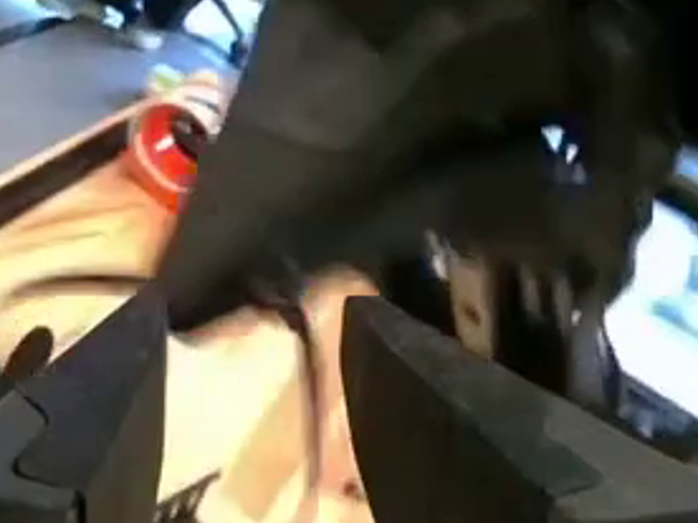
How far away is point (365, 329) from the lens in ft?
0.348

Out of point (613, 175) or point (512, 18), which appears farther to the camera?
point (613, 175)

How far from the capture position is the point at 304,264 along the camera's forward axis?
0.478ft

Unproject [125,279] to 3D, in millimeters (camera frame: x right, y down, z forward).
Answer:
(-173, 14, 617)

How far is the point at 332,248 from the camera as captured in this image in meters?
0.149

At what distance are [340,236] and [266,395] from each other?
46.1 centimetres

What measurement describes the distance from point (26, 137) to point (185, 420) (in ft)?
6.333

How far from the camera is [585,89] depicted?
0.164 metres

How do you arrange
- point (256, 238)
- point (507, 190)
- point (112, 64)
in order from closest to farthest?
1. point (256, 238)
2. point (507, 190)
3. point (112, 64)

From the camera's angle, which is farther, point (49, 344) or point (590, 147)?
point (49, 344)

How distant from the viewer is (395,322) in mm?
106

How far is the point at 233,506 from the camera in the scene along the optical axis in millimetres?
513

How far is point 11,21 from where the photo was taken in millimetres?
2716

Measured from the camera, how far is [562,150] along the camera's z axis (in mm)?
172

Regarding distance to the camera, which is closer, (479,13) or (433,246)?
(479,13)

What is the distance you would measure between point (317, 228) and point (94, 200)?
22.35 inches

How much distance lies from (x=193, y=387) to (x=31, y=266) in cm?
15.2

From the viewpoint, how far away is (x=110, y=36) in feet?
9.636

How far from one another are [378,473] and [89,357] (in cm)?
4.2

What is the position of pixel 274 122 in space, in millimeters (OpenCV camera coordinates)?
(-14, -25, 148)

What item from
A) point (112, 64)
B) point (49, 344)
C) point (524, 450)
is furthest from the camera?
point (112, 64)

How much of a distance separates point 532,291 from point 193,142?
0.554 metres

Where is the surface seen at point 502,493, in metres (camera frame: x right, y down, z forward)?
(0.013, 0.021, 0.080)
